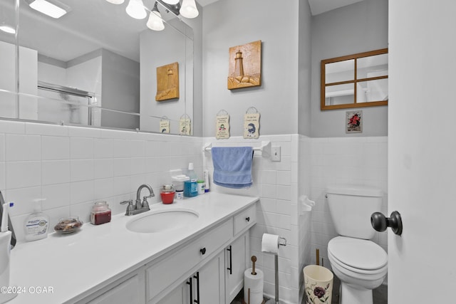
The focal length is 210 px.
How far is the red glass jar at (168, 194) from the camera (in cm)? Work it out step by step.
Edge pixels: (167, 184), (167, 204)
Actual size ≈ 13.5 cm
Apparent size = 204 − 184 = 20 px
Depth = focal length × actual size / apparent size = 210 × 13.5 / 20 = 141.8 cm
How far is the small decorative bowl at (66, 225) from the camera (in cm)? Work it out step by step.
Edge pixels: (53, 228), (82, 223)
Actual size ≈ 12.8 cm
Apparent size = √((82 − 53)² + (228 − 223)²) = 29 px
Depth = focal length × actual size / apparent size = 210 × 12.8 / 29 = 92.7 cm
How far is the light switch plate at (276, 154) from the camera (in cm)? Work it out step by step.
Edge pixels: (276, 146), (276, 161)
Actual size ≈ 11.6 cm
Apparent size = 161 − 146 = 15 px
Depth = focal length × actual size / apparent size = 210 × 11.6 / 15 = 162.4 cm
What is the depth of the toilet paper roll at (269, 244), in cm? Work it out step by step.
Edge pixels: (270, 233), (270, 253)
Actual size ≈ 13.0 cm
Apparent size = 253 − 233 = 20 px
Depth = focal length × actual size / apparent size = 210 × 13.0 / 20 = 136.5 cm
